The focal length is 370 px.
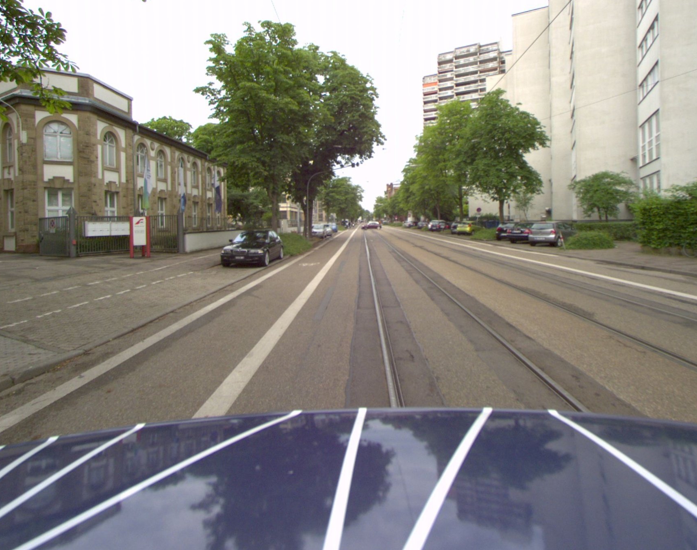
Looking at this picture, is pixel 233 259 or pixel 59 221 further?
pixel 59 221

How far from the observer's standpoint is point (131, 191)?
920 inches

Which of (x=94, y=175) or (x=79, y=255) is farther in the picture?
(x=94, y=175)

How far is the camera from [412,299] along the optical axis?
782 cm

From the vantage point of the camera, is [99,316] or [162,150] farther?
[162,150]

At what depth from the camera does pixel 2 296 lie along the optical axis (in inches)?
361

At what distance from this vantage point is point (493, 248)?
70.2ft

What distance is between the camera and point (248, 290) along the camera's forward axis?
10.1m

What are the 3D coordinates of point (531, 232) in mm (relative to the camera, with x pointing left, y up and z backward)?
(-10532, 2433, -20568)

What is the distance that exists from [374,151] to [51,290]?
93.3ft

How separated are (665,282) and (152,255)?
1976 centimetres

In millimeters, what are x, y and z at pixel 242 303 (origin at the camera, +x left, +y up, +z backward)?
(2298, -586, -8367)

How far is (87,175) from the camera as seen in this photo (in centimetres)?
1976

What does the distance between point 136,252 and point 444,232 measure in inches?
1196

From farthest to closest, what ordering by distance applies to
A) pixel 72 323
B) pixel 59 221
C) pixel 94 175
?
pixel 94 175 > pixel 59 221 > pixel 72 323

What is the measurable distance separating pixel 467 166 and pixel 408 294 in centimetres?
2616

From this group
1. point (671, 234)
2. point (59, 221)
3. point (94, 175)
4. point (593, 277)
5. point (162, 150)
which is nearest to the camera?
point (593, 277)

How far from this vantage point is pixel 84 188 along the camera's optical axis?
19789 mm

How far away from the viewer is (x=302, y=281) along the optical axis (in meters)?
10.9

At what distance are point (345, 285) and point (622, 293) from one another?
20.9 ft

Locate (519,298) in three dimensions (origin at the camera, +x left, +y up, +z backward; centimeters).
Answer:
(-356, -47, -764)

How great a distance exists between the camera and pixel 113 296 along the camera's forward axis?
30.7ft

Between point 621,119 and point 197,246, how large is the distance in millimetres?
31152
